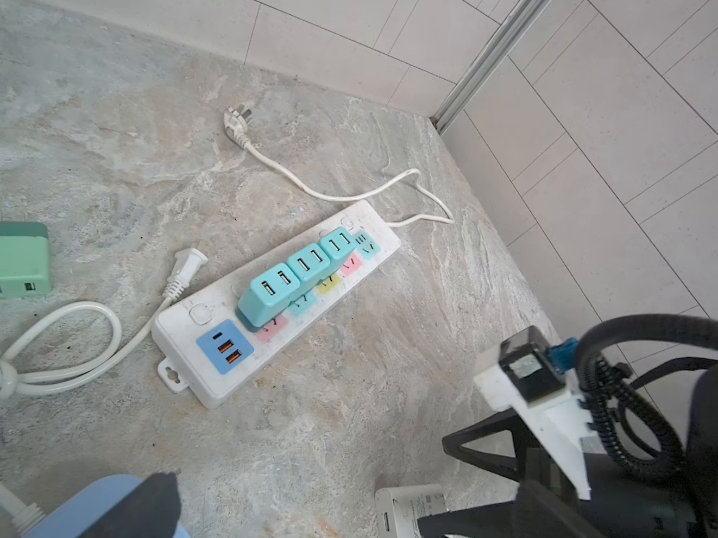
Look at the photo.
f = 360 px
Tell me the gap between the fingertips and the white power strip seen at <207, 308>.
0.230 m
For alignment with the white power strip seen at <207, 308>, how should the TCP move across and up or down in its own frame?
0.114 m left, 0.065 m down
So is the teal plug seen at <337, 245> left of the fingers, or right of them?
Left
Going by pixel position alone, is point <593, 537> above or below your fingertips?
Below
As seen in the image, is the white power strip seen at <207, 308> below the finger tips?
No
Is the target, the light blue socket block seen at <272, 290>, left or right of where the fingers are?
Left
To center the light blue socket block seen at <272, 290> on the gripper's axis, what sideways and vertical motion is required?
0.060 m left, 0.048 m down
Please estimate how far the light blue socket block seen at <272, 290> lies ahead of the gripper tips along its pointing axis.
0.185 m
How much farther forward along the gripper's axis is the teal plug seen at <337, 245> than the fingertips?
0.256 m
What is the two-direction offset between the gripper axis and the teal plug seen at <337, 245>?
0.012 m left, 0.042 m down
